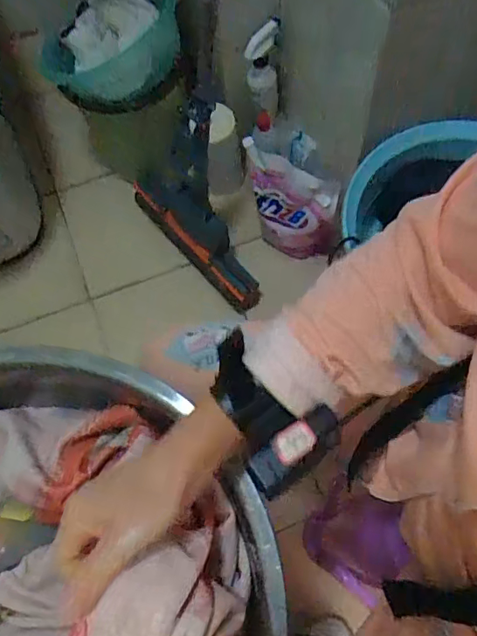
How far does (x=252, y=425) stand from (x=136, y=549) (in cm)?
11.1

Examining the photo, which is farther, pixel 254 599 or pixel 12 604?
pixel 12 604

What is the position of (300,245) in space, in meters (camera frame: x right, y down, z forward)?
(0.143, -0.162, 1.146)

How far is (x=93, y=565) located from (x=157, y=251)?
36.96 inches

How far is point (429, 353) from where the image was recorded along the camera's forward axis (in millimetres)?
347

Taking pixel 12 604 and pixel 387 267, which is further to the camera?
pixel 12 604

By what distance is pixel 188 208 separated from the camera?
1.174m

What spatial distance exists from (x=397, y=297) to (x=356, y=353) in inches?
1.82

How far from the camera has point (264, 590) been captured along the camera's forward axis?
0.398 m

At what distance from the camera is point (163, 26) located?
99.7cm

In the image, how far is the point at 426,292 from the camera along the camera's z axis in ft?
1.070

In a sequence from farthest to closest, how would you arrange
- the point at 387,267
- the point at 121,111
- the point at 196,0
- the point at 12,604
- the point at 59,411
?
the point at 121,111
the point at 196,0
the point at 59,411
the point at 12,604
the point at 387,267

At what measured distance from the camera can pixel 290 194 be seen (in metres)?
1.029

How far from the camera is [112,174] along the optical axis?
47.03 inches

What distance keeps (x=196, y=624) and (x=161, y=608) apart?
0.028 meters

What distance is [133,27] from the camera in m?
1.029

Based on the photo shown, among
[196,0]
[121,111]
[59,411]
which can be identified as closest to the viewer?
[59,411]

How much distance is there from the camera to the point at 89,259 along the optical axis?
1.261 meters

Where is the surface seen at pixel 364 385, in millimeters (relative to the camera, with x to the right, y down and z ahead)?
(90, 48, 351)

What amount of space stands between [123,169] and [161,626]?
1017mm

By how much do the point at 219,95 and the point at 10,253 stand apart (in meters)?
0.626

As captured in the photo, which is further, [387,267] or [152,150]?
[152,150]

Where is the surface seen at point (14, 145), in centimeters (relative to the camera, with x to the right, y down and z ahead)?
(-47.9, -36.9, 114.8)
